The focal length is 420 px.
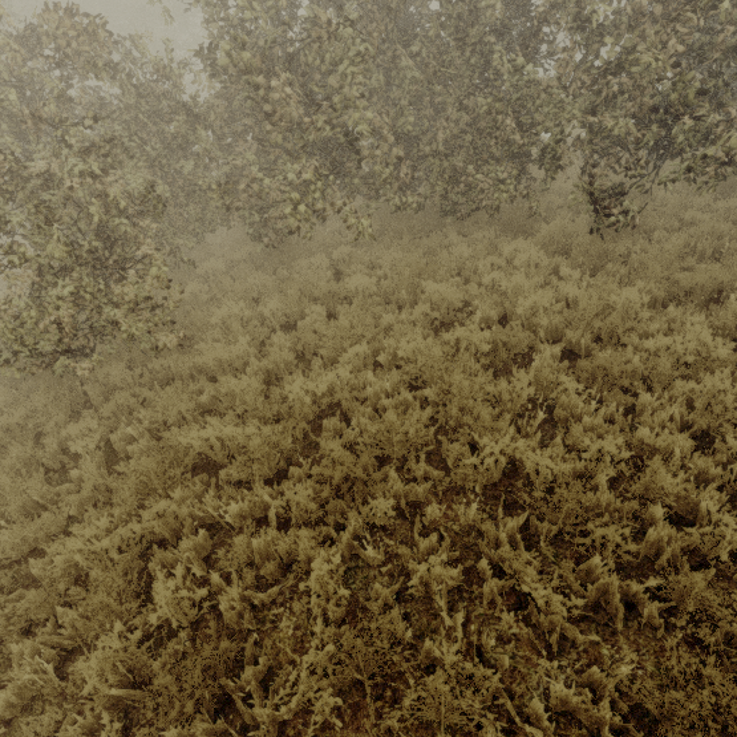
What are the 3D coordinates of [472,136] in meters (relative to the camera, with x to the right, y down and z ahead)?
(2.01, -4.58, 8.32)

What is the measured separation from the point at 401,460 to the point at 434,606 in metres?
1.60

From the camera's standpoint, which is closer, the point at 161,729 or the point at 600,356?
the point at 161,729

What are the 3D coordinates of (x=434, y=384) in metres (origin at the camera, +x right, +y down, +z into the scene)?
(0.85, 0.20, 5.62)

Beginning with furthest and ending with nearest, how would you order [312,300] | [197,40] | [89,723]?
[197,40] > [312,300] > [89,723]

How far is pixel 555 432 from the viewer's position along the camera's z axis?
16.6ft

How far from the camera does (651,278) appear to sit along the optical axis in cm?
667

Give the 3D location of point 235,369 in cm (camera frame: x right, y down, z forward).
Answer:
(-216, 1, 676)

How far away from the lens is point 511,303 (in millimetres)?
6832

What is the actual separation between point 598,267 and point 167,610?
7.85m

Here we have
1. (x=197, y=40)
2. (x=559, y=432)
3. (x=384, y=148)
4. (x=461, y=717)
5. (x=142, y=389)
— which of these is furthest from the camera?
(x=197, y=40)

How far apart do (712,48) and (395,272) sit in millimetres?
5187

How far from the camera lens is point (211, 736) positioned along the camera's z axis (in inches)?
125

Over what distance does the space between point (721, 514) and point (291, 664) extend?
146 inches

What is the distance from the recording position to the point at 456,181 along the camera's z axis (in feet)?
29.9

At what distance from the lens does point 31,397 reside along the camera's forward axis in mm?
6451

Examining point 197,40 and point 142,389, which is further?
point 197,40

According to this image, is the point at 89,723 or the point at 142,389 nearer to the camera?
the point at 89,723

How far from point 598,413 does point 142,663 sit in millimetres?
5063

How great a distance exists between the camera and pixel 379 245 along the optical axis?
922 centimetres

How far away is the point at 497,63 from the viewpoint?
671cm

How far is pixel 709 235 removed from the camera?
7394 millimetres

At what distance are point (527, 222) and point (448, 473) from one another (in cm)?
645
